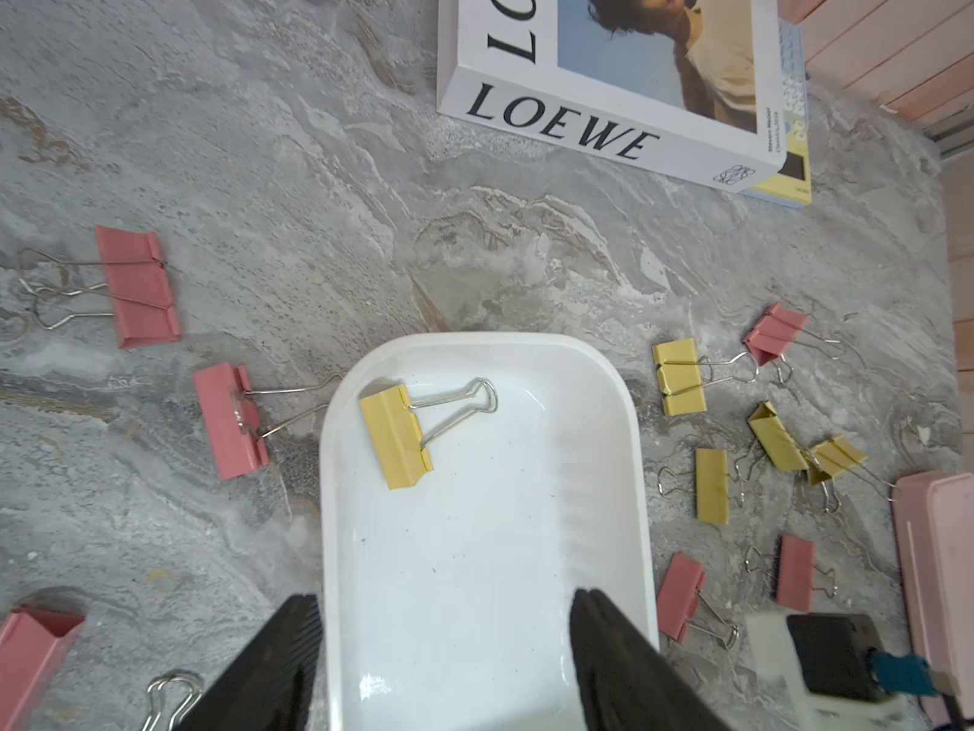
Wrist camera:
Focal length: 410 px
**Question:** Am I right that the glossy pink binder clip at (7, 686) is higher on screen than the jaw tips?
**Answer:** No

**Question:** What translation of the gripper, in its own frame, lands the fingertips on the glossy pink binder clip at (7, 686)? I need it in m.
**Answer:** Left 0.179m, down 0.094m and forward 0.033m

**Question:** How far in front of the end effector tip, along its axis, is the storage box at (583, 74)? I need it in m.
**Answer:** 0.242m

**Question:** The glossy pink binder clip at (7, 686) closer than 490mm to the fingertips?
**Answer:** Yes

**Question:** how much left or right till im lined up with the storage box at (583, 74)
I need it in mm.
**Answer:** Right 86mm

